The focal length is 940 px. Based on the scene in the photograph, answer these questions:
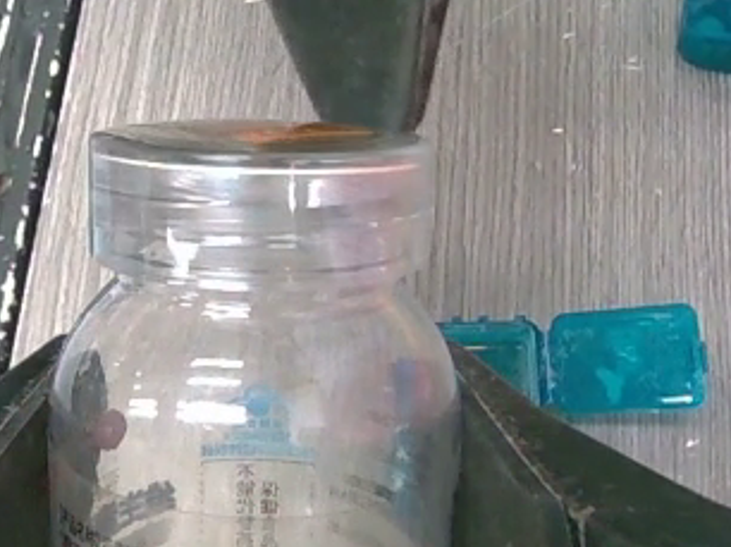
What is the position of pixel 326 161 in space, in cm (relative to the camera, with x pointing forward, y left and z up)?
(9.3, 0.4, 1.1)

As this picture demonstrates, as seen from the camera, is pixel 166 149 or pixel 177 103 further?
pixel 177 103

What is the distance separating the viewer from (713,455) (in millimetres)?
280

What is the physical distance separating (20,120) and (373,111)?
0.235m

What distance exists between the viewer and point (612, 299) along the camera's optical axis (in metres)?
0.294

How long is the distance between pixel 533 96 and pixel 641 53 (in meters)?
0.038

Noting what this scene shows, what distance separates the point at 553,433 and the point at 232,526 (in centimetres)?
3.5

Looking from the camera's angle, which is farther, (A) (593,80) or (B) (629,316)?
(A) (593,80)

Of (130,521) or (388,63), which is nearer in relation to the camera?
(130,521)

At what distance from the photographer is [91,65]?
0.329m

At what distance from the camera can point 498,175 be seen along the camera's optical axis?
307mm

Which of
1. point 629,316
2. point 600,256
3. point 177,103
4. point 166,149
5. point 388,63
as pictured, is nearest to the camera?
point 166,149

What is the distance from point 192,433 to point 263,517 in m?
0.011

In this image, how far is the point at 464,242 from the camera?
302 mm

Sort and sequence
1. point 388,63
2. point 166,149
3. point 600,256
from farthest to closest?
1. point 600,256
2. point 388,63
3. point 166,149

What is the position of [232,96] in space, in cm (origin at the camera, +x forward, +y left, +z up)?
(32.1, 4.6, 6.1)

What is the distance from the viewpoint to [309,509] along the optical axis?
95 millimetres

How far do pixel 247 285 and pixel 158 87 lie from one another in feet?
0.810

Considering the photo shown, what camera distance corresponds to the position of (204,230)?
9.3cm

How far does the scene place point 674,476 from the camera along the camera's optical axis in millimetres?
280

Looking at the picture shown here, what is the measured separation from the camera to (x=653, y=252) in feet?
0.975

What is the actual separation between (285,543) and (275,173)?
0.122ft

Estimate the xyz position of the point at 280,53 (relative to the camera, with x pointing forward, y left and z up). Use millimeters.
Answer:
(324, 30, 77)
